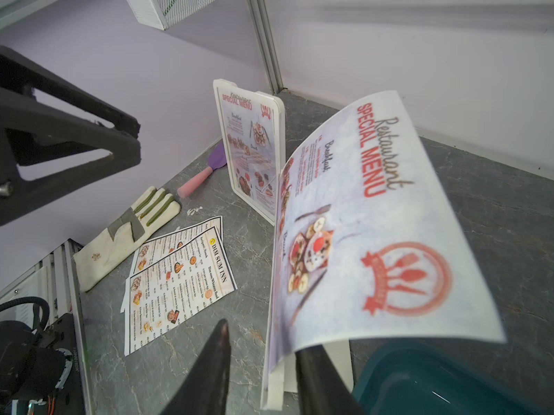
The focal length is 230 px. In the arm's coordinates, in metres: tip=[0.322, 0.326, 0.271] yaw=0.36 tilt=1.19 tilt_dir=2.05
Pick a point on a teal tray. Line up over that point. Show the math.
Teal tray: at (412, 379)
Going straight down, the gripper lands at: (323, 389)
Offset right in the image ≈ 0.099 m
Offset up in the image ≈ 0.007 m
Image right, in the arm's axes = (cos(yaw), sin(yaw)) = (cos(0.36), sin(0.36)) = (0.936, 0.352)
Image up, in the arm's axes = (-sin(yaw), cos(yaw)) = (-0.352, 0.936)
Move = offset right × image right + offset up × image up = 0.099 × (0.936, 0.352) + 0.007 × (-0.352, 0.936) = (0.090, 0.041) m
New position = tip + move = (0.322, 0.326) + (0.090, 0.041) = (0.412, 0.367) m
Distance to move = √(0.090² + 0.041²) = 0.099 m
Lined up already (within 0.02 m)? 0.099 ≥ 0.02, so no
